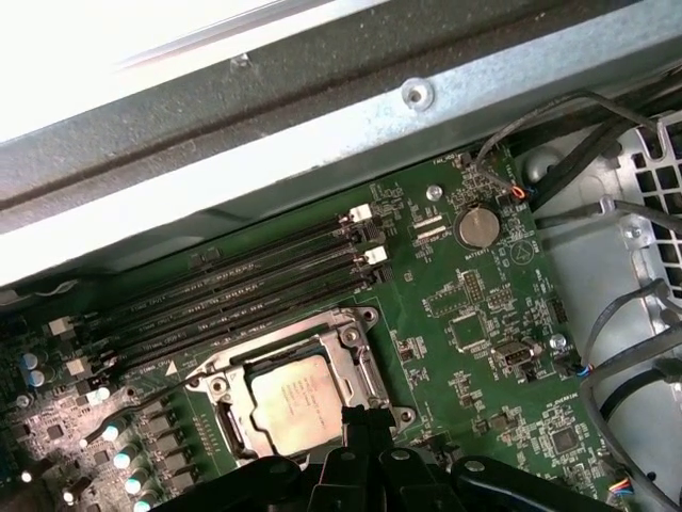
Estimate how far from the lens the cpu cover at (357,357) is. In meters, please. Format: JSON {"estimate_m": 0.209}
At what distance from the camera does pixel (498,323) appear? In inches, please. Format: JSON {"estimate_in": 8.5}
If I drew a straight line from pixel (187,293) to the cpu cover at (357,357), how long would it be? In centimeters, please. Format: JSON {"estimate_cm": 9.0}
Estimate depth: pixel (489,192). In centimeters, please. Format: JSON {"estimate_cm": 21.3}
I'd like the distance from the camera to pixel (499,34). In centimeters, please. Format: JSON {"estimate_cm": 6.2}
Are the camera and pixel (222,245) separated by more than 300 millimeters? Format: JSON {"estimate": false}
